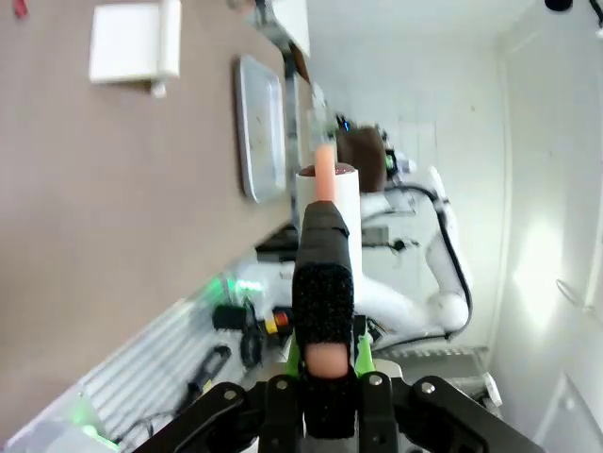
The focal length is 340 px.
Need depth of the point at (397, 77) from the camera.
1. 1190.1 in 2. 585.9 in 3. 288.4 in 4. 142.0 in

4

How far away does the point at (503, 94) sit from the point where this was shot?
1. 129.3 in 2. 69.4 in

1

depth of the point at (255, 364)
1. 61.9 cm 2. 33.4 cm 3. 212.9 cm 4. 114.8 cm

4

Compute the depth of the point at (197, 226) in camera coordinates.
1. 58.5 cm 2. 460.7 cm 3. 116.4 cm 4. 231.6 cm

1

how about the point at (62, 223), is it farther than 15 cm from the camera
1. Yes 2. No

1

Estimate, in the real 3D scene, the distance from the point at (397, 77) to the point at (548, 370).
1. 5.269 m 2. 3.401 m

2

